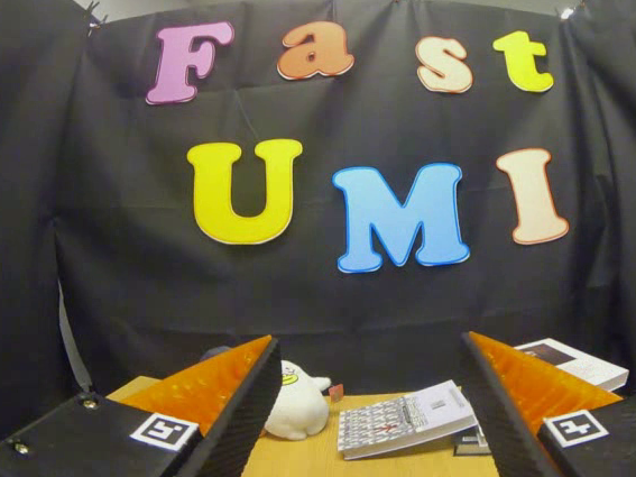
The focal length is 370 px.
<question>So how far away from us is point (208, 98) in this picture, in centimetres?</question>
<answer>~101.4cm</answer>
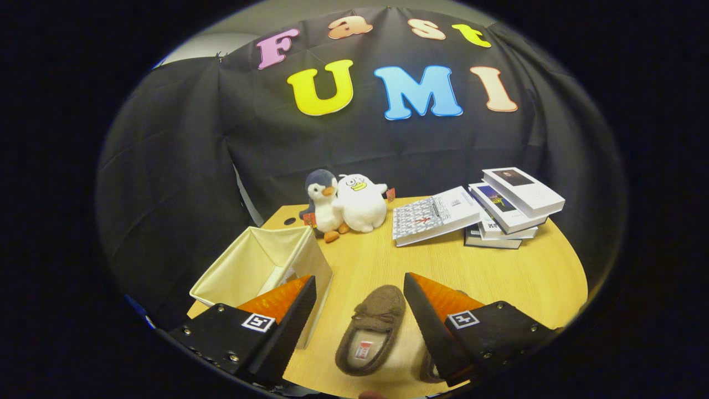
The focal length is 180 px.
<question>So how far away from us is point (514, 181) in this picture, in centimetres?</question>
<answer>~38.7cm</answer>
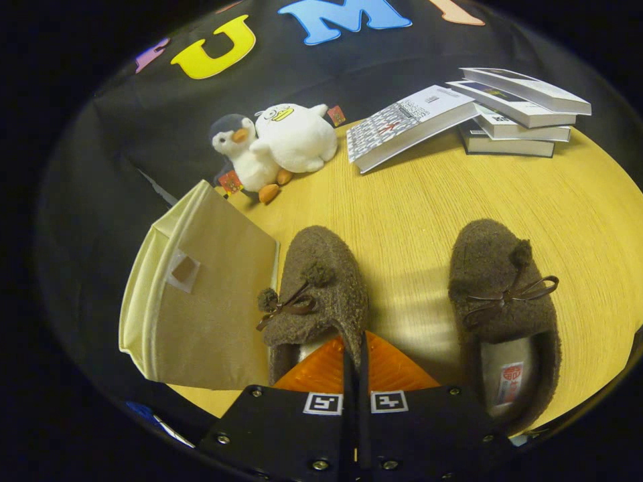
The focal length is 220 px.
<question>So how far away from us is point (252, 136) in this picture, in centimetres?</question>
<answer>~39.6cm</answer>
